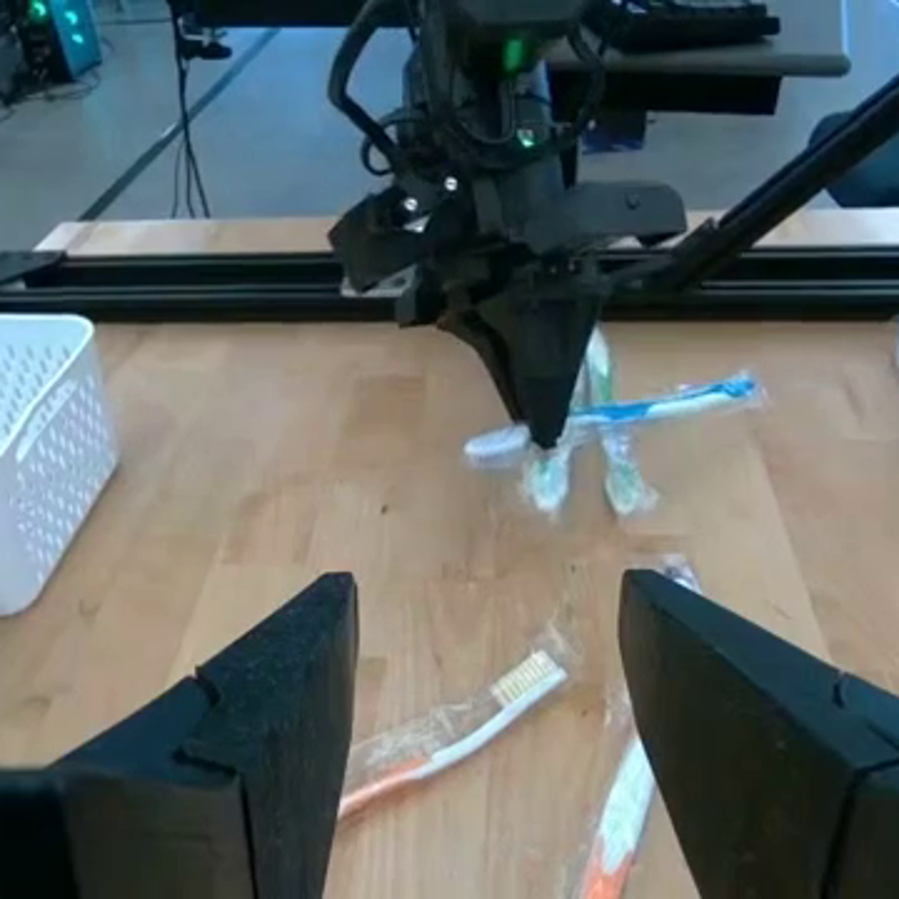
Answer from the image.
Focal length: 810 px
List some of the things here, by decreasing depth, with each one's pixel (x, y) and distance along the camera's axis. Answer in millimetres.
wrapped toothbrush: [403, 757]; 312 mm
wrapped toothbrush: [618, 832]; 282 mm

